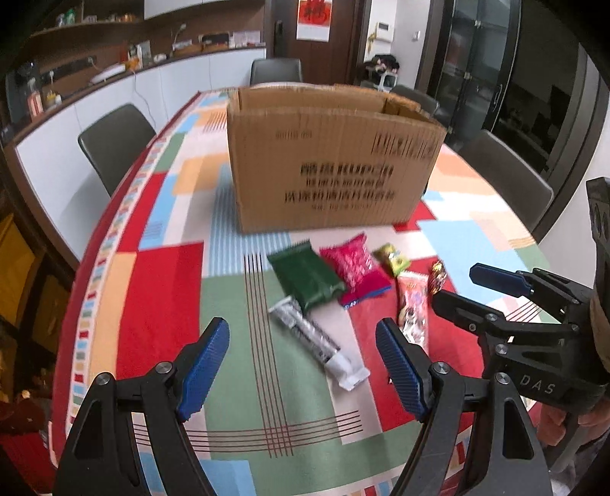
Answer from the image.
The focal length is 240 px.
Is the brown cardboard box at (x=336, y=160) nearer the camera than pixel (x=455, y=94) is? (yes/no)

Yes

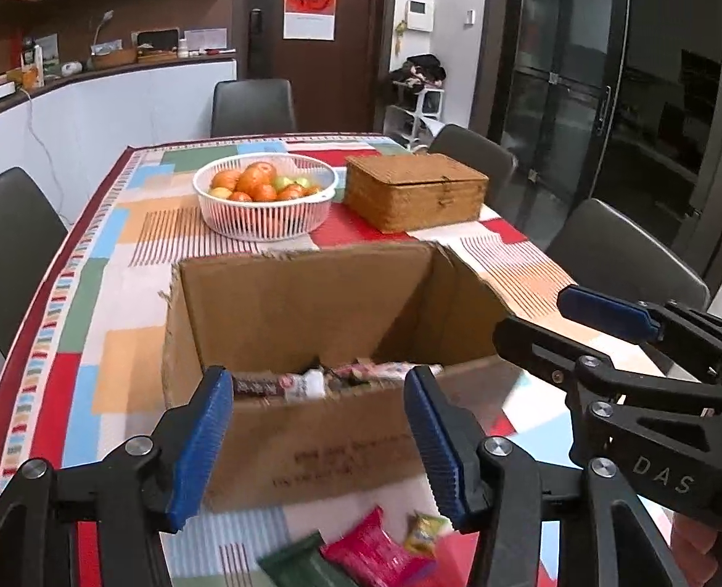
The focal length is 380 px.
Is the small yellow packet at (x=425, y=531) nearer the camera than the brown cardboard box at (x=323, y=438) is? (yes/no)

No

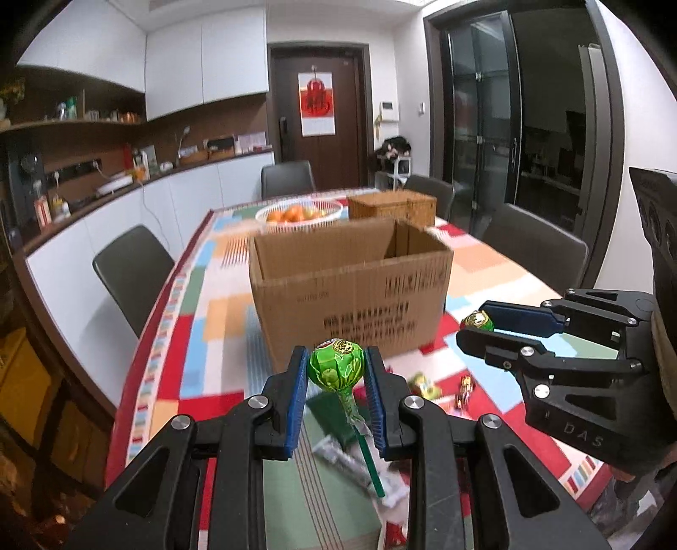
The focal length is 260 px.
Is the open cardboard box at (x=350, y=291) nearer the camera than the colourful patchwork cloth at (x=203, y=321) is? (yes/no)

Yes

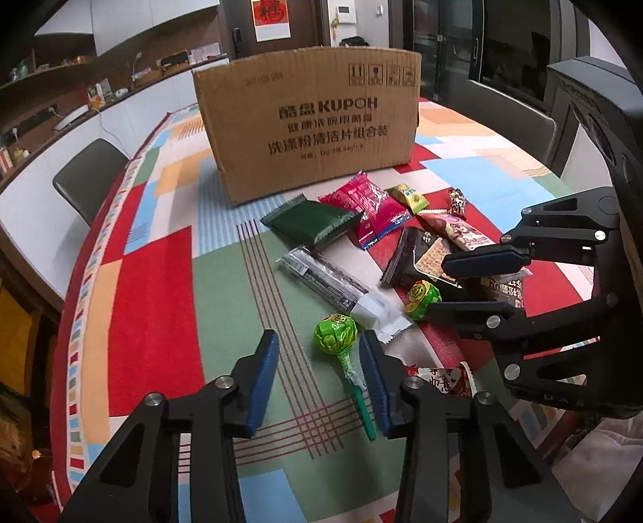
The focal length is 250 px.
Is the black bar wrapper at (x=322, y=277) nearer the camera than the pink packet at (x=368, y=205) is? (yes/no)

Yes

